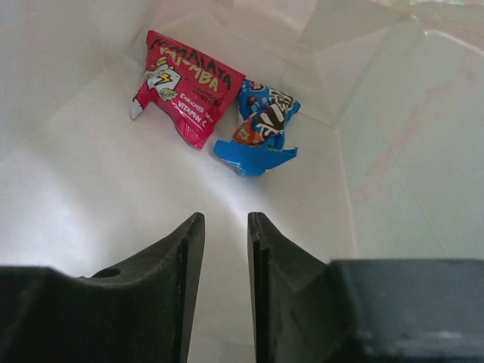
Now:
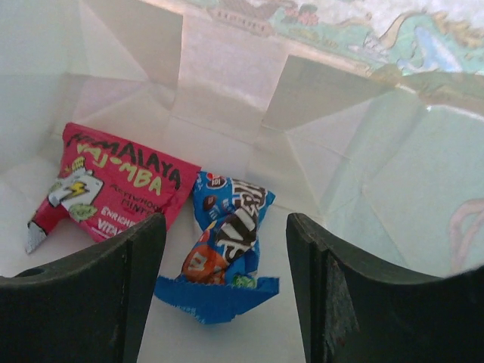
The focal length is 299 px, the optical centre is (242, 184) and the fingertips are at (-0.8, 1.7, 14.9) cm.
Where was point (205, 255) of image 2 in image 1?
[248, 131]
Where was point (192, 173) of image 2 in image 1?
[239, 79]
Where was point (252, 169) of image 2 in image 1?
[286, 80]
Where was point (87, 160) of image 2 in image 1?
[168, 59]
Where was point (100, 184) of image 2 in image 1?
[179, 77]
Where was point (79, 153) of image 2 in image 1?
[161, 53]
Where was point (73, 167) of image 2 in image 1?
[158, 64]
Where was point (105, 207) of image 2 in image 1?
[182, 93]
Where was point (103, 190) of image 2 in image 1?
[181, 81]
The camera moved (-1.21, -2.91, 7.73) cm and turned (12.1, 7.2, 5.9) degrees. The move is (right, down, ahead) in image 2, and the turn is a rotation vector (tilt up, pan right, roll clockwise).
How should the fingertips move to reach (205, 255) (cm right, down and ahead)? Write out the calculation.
Same point in image 1: (248, 131)
Lens distortion: small
Without the rotation = (248, 131) rotated by (-12.1, -7.2, -5.9) degrees = (208, 196)
Shift in y = 196 − 255 = -59 px
Pixels from centre = 196 − 184 = 12 px
Depth = (focal length × move down − pixels from centre × move ahead) / shift = (299 × (-2.91) − 12 × 7.73) / (-59) = (-870.09 − 92.76) / (-59) = -962.85 / (-59) = 16.3 cm
Right of the camera = (x − centre x) × depth / focal length = (205 − 242) × 16.3 / 299 = -2.0 cm
Down from the camera = (y − centre y) × depth / focal length = (255 − 184) × 16.3 / 299 = 3.9 cm
Offset = (right, down, depth) − fingertips = (-2.0, 3.9, 16.3) − (-0.8, 1.7, 14.9) = (-1.2, 2.2, 1.4) cm
If I closed now, would that point be between the fingertips? no
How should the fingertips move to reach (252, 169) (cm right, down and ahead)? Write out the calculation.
Same point in image 1: (286, 80)
Lens distortion: small
Without the rotation = (286, 80) rotated by (-12.1, -7.2, -5.9) degrees = (240, 146)
Shift in y = 146 − 169 = -23 px
Pixels from centre = 146 − 184 = -38 px
Depth = (focal length × move down − pixels from centre × move ahead) / shift = (299 × (-2.91) − (-38) × 7.73) / (-23) = (-870.09 − (-293.74)) / (-23) = -576.35 / (-23) = 25.1 cm
Right of the camera = (x − centre x) × depth / focal length = (252 − 242) × 25.1 / 299 = 0.8 cm
Down from the camera = (y − centre y) × depth / focal length = (169 − 184) × 25.1 / 299 = -1.3 cm
Offset = (right, down, depth) − fingertips = (0.8, -1.3, 25.1) − (-0.8, 1.7, 14.9) = (1.6, -3.0, 10.2) cm
If I closed now, would that point be between the fingertips? no
